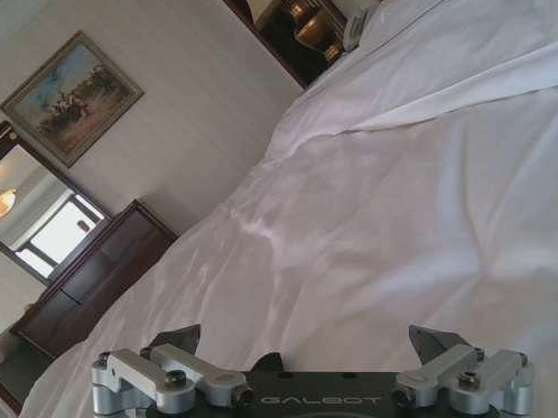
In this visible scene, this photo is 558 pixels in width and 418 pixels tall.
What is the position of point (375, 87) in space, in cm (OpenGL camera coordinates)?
(14.7, 18.2, -67.3)

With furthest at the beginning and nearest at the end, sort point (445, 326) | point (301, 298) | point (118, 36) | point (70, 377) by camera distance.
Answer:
1. point (118, 36)
2. point (70, 377)
3. point (301, 298)
4. point (445, 326)

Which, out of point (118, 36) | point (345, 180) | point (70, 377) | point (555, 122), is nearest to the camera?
point (555, 122)

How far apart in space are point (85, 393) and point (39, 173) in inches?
111.77

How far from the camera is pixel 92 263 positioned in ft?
9.389

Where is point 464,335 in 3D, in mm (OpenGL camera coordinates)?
(105, -72, -243)

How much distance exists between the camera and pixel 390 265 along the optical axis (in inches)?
13.38

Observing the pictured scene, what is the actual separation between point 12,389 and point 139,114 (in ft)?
6.658

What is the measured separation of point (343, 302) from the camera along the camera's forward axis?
13.91 inches

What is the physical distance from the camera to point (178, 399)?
11.8 centimetres

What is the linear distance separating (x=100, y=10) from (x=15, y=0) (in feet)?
1.791

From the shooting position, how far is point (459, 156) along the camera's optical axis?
0.370m

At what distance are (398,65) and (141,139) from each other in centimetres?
302.1

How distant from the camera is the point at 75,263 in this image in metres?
2.837

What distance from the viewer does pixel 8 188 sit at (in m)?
3.128

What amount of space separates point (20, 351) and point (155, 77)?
6.982 ft

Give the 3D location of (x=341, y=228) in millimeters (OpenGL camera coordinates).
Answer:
(65, -21, -460)

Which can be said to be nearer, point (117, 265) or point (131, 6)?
point (117, 265)

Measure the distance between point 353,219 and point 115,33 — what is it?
339.1 centimetres

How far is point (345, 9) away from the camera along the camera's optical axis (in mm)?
2429

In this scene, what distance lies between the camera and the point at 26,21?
10.352 feet

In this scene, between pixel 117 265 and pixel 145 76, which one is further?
pixel 145 76

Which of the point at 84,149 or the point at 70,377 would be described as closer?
the point at 70,377
